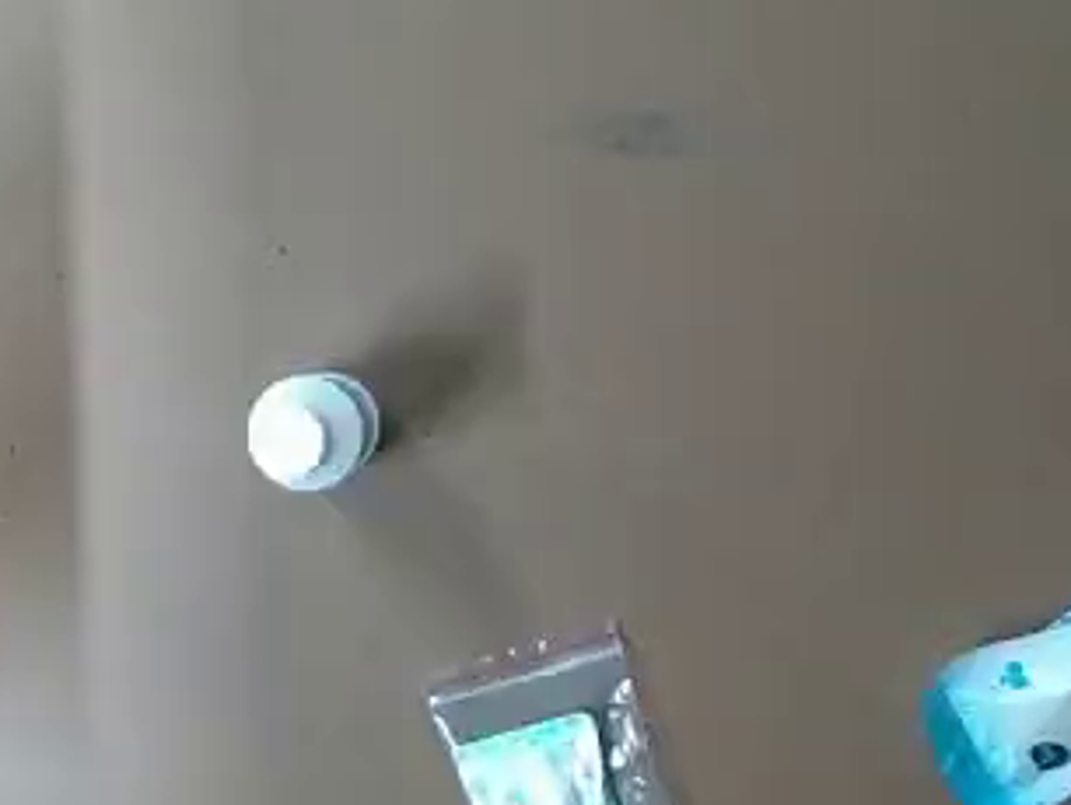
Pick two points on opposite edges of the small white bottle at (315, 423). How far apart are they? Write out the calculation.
Physical span ≈ 4.8 cm
Edges: (315, 372), (315, 491)
Span in the image = 491 - 372 = 119 px
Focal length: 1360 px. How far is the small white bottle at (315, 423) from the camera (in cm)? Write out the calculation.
Depth = focal length · physical span / span in the image = 1360 · 4.8 / 119 = 54.9 cm
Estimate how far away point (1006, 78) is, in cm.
54.9
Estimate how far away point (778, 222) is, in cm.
56.6
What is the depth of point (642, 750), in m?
0.60
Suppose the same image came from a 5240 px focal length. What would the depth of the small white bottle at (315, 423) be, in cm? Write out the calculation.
Depth = focal length · physical span / span in the image = 5240 · 4.8 / 119 = 211.4 cm
